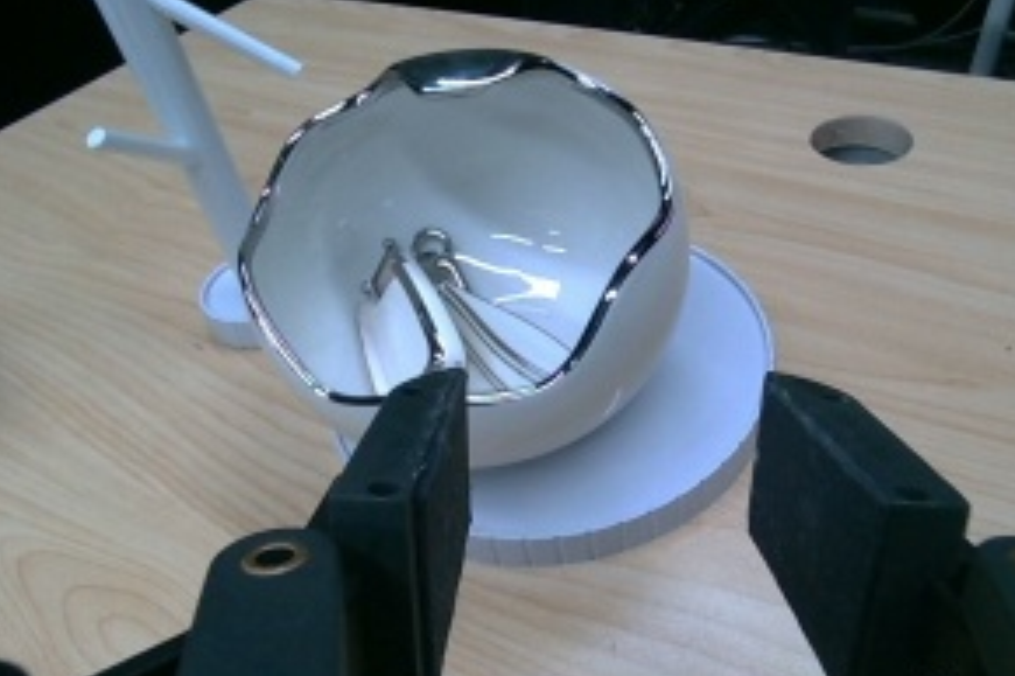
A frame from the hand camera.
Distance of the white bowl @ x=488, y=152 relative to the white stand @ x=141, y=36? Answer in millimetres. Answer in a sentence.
They're about 124 millimetres apart.

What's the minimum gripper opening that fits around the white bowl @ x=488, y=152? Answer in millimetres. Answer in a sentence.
It measures about 123 millimetres.

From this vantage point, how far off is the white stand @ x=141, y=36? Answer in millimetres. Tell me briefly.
About 259 millimetres.

